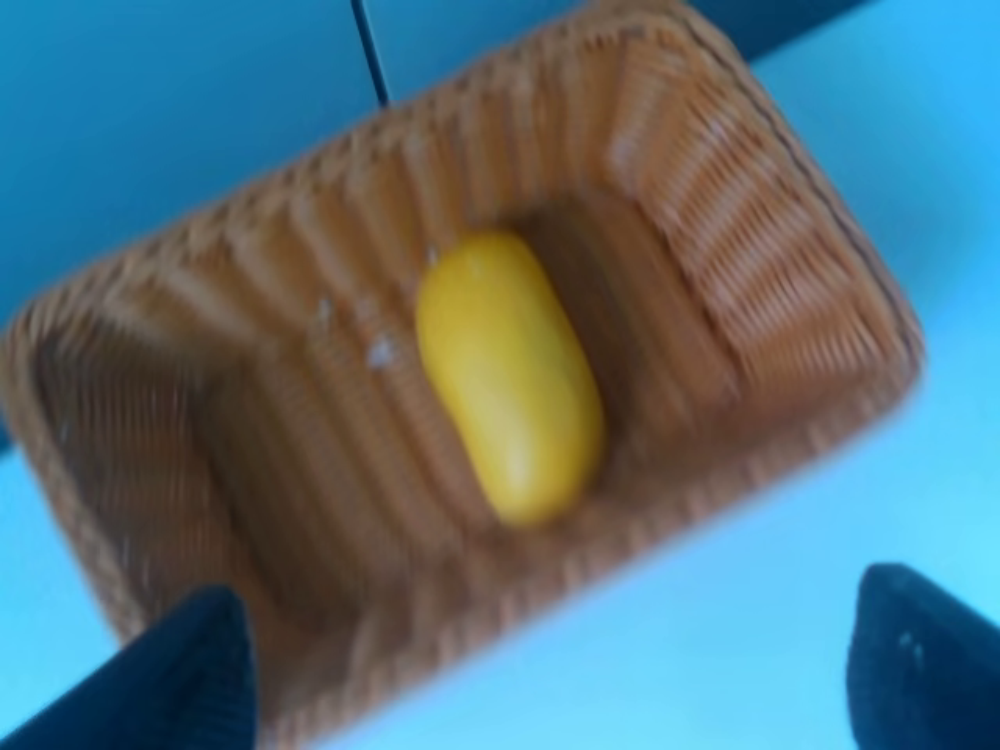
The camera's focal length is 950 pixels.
So how long's the fruit at <508, 375>? Use cm. 11.9 cm
Distance of the basket at <750, 266> from the lens? Use cm. 39.3 cm
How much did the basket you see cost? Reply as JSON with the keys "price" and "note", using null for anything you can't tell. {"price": null, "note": "The photo doesn't show what the basket cost, so I can't tell."}
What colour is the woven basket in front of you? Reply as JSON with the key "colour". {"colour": "brown"}
Ignore everything else; how wide is the fruit at <508, 375>? Use cm. 6.4 cm
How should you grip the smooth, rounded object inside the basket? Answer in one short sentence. Close the gripper gently across its narrower width, so that it isn't squashed and doesn't slip.
